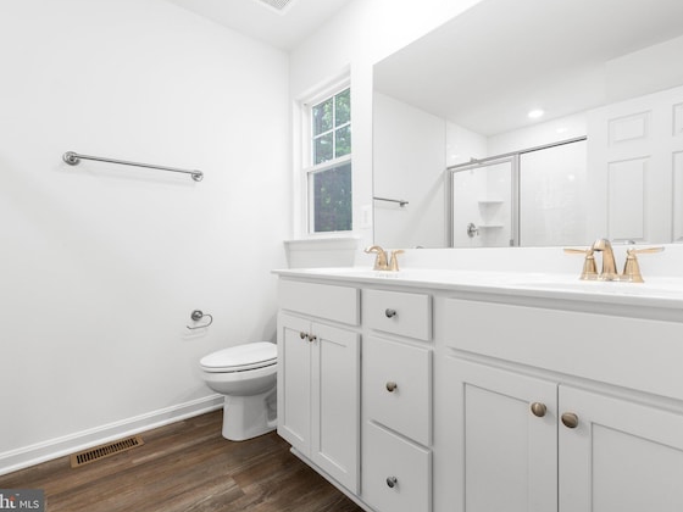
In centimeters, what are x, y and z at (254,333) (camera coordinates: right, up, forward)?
(-58, -52, 243)

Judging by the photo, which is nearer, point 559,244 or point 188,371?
point 559,244

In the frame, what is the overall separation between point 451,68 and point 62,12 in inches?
73.6

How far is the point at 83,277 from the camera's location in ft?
6.03

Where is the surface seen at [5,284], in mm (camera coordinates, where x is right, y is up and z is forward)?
(-1493, -128, 1639)

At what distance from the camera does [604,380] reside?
0.71 metres

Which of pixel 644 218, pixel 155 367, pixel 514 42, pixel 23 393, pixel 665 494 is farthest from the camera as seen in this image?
pixel 155 367

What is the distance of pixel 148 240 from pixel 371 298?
1.44 metres

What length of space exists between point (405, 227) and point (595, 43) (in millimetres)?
1002

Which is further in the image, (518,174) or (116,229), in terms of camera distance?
(116,229)

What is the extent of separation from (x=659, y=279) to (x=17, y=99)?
2602 millimetres

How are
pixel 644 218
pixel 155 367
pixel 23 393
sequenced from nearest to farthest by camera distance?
pixel 644 218, pixel 23 393, pixel 155 367

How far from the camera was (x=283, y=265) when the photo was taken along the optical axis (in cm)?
258

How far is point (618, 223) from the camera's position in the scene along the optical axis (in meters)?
1.14

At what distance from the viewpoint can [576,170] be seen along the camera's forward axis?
1.23m

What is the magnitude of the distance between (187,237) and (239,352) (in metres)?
0.75

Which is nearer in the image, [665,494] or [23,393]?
[665,494]

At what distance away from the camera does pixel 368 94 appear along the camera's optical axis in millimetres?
1980

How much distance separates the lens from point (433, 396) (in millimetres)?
1029

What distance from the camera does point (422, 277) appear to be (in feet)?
4.22

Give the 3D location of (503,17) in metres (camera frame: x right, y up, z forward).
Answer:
(0.62, 0.92, 1.37)

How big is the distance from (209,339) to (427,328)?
163 centimetres

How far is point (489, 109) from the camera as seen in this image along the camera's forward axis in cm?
145
